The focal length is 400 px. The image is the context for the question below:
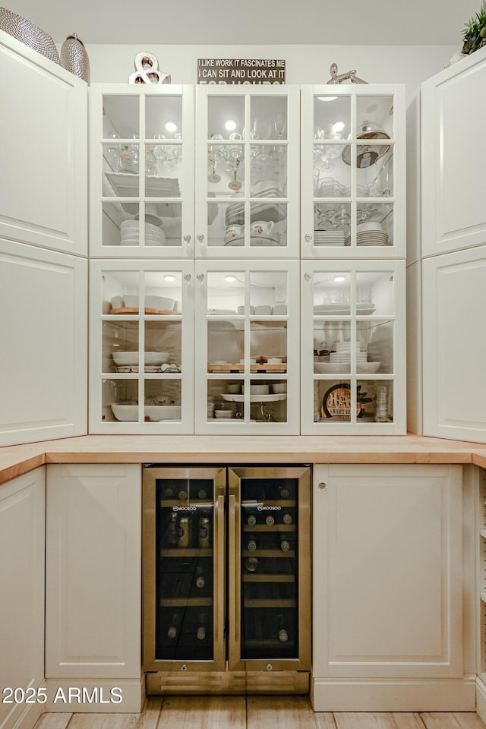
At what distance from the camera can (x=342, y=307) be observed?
1.79m

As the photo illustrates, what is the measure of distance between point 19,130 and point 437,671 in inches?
99.6

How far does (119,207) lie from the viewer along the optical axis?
182 centimetres

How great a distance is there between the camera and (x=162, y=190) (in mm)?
1816

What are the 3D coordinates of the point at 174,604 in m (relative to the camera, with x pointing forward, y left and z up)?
(1.46, 0.25, -0.87)

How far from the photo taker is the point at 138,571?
4.64 ft

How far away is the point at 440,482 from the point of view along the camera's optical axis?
56.4 inches

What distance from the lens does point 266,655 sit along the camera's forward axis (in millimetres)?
1453

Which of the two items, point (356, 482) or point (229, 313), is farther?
point (229, 313)

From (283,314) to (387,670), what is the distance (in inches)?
55.1

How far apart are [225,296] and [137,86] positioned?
39.4 inches

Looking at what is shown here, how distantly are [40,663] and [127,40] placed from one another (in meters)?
2.72

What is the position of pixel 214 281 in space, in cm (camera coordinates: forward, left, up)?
(181, 13, 38)

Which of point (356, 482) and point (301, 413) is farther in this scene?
point (301, 413)

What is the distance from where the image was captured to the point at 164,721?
4.50ft

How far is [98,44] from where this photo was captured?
2020 millimetres

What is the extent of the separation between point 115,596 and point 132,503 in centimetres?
33

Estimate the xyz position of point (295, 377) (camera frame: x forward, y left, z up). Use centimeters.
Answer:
(178, -23, -6)

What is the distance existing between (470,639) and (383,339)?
1169 millimetres

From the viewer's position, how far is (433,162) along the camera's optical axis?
1.71 m

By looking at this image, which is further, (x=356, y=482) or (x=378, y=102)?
(x=378, y=102)
